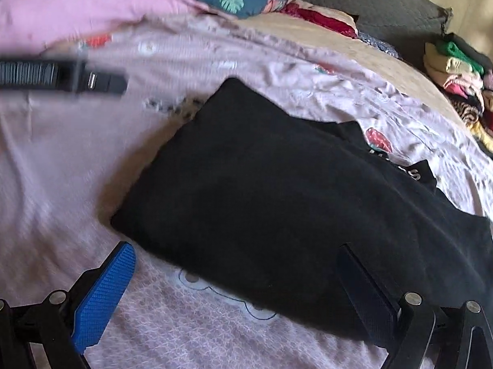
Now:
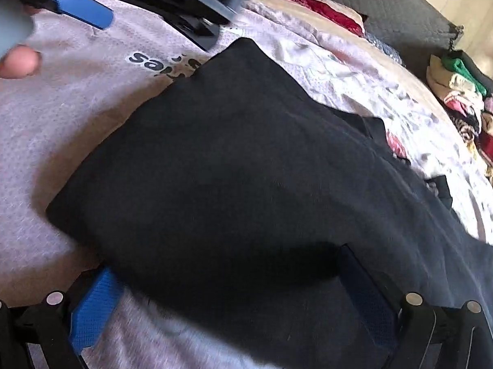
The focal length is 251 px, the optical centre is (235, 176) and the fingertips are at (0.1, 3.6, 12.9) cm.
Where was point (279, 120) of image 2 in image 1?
[265, 142]
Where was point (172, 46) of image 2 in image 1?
[177, 89]
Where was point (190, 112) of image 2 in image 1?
[198, 148]
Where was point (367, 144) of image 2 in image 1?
[342, 147]
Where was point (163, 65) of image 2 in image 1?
[173, 107]
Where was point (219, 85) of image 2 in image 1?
[216, 122]
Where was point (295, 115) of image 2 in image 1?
[278, 135]
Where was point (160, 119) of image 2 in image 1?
[177, 155]
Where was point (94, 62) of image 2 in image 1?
[119, 111]
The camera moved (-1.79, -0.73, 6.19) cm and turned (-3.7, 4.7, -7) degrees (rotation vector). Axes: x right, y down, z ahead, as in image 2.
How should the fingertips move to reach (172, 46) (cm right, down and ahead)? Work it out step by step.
Match in image 1: (177, 89)
Lens distortion: too large to triangulate
Depth by eye ≈ 22.2 cm
Right of the camera ≈ -6.3 cm
Down from the camera ≈ -13.0 cm
From the fingertips = (right, down, depth) - fingertips = (-6.3, -13.0, 22.2) - (0.1, 3.6, 12.9) = (-6.4, -16.6, 9.3) cm
Between the fingers? no
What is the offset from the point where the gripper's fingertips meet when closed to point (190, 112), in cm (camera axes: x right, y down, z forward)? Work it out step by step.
Match in image 1: (198, 148)
Lens distortion: too large to triangulate
Depth by eye ≈ 12.9 cm
Right of the camera = (x - centre x) × depth / focal length = (190 - 235) × 12.9 / 251 = -2.3 cm
Down from the camera = (y - centre y) × depth / focal length = (112 - 176) × 12.9 / 251 = -3.3 cm
From the fingertips = (right, down, depth) - fingertips = (-2.3, -3.3, 12.9) - (0.1, 3.6, 12.9) = (-2.4, -6.9, 0.0) cm
Between the fingers? no
